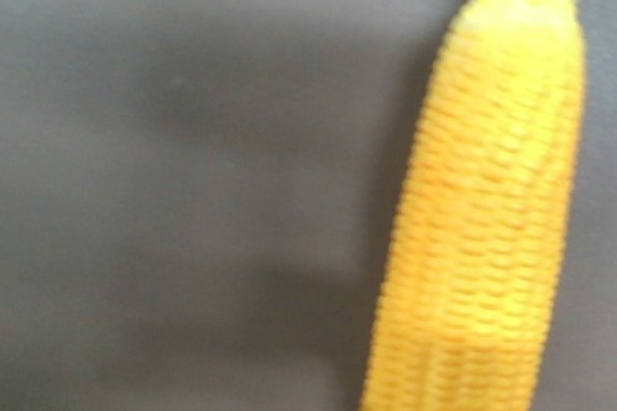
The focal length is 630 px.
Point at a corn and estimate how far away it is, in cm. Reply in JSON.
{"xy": [483, 276], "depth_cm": 16.6}
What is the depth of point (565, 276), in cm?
20.7
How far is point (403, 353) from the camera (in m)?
0.176
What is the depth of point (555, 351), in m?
0.214
